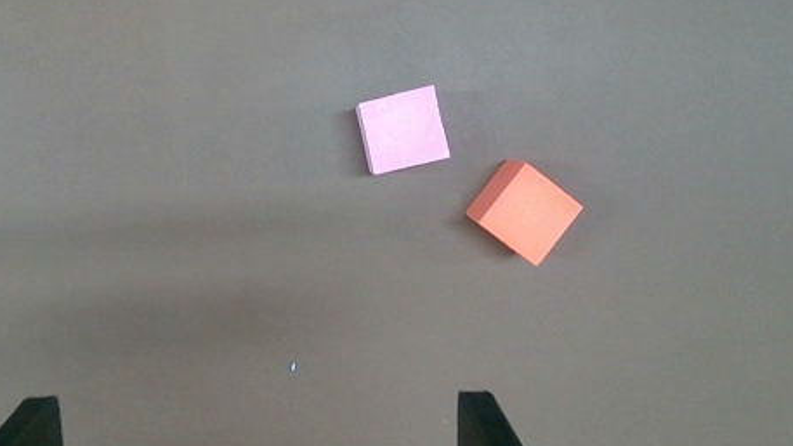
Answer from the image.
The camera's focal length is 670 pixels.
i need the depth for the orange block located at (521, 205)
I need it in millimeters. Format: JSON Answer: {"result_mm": 540}
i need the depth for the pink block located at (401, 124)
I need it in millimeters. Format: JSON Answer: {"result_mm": 543}
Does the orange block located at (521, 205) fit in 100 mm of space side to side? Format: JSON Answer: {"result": true}
